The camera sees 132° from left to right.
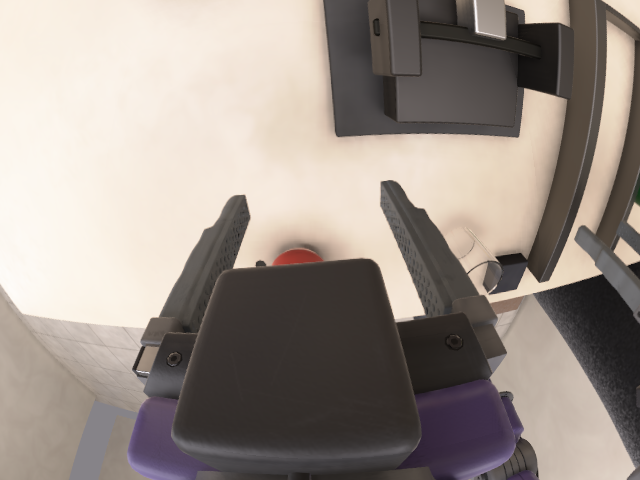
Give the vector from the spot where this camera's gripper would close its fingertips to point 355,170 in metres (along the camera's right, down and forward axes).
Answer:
(0.034, -0.034, 0.063)

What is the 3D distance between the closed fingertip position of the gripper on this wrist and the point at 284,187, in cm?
7.8

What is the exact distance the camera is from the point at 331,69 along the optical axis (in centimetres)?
17.2

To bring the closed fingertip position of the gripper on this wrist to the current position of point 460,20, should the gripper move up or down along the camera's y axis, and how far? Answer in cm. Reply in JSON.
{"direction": "up", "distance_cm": 10.0}

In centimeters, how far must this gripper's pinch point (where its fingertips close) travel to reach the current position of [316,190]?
7.5

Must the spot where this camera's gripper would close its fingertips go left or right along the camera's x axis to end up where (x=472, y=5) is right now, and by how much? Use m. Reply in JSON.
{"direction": "right", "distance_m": 0.083}

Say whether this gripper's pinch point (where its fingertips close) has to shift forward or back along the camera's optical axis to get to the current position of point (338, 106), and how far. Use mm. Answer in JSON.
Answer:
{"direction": "forward", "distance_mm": 21}

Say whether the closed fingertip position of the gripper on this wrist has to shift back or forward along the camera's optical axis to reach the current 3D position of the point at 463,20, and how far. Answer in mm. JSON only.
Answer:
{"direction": "back", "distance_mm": 61}

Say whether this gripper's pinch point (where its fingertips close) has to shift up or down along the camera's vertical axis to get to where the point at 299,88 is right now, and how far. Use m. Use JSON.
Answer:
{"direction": "up", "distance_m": 0.090}

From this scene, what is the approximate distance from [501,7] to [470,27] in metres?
0.025

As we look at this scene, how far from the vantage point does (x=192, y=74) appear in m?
0.177

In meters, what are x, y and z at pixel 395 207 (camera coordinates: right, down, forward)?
(0.037, -0.016, 0.132)

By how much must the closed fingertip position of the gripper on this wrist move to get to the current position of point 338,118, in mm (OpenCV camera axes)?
(18, -65, 26)

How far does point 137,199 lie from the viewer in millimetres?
236

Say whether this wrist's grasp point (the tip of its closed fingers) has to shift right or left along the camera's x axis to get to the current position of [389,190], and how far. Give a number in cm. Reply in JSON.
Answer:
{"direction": "right", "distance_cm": 4.2}

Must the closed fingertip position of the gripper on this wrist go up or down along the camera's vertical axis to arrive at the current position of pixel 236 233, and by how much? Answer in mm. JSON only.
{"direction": "down", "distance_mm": 21}

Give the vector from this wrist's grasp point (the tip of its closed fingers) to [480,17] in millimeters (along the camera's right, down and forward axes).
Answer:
(87, -91, -72)

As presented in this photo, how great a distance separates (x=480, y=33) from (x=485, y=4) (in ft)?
0.061

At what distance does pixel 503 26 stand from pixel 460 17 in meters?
0.025

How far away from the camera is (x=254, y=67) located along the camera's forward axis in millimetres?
179
